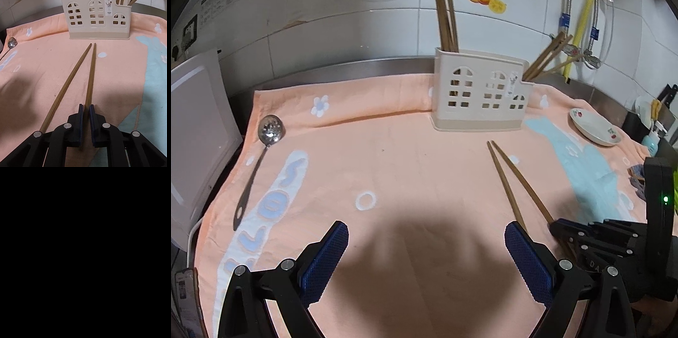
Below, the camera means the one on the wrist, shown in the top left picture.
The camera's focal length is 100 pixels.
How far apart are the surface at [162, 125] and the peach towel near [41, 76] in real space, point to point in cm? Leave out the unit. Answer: 22.9
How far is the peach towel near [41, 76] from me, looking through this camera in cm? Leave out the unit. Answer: 18.6
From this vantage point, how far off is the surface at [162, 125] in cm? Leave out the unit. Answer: 9.1
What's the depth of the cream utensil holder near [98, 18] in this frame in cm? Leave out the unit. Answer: 21.4
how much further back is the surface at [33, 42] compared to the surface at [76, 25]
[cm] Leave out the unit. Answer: 8.5
